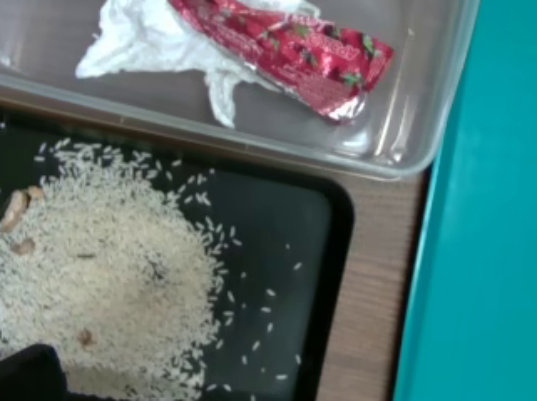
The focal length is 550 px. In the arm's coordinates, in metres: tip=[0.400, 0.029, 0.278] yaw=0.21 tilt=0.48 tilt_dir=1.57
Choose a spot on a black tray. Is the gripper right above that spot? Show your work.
Black tray: pixel (288, 209)
Spot straight below the gripper: (281, 237)
Error right in the picture: about 0.005 m
Error up in the picture: about 0.019 m
Picture right, in the arm's axes = (cos(yaw), sin(yaw)) = (cos(0.21), sin(0.21)) = (0.978, 0.208)
Picture up, in the arm's axes = (-sin(yaw), cos(yaw)) = (-0.208, 0.978)
Move = error right * picture right + error up * picture up = 0.005 * (0.978, 0.208) + 0.019 * (-0.208, 0.978) = (0.001, 0.020) m
Goal = tip + move = (0.400, 0.029) + (0.001, 0.020) = (0.401, 0.049) m
Distance to move = sqrt(0.001^2 + 0.020^2) = 0.02002 m
Lined up (within 0.02 m)? 0.02002 >= 0.02, so no
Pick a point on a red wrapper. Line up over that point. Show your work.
Red wrapper: pixel (327, 62)
Spot straight below the gripper: (281, 237)
Error right in the picture: about 0.026 m
Error up in the picture: about 0.112 m
Picture right, in the arm's axes = (cos(yaw), sin(yaw)) = (cos(0.21), sin(0.21)) = (0.978, 0.208)
Picture up, in the arm's axes = (-sin(yaw), cos(yaw)) = (-0.208, 0.978)
Move = error right * picture right + error up * picture up = 0.026 * (0.978, 0.208) + 0.112 * (-0.208, 0.978) = (0.002, 0.115) m
Goal = tip + move = (0.400, 0.029) + (0.002, 0.115) = (0.402, 0.144) m
Distance to move = sqrt(0.002^2 + 0.115^2) = 0.115 m
Lined up before the move (within 0.02 m)? 0.115 >= 0.02, so no
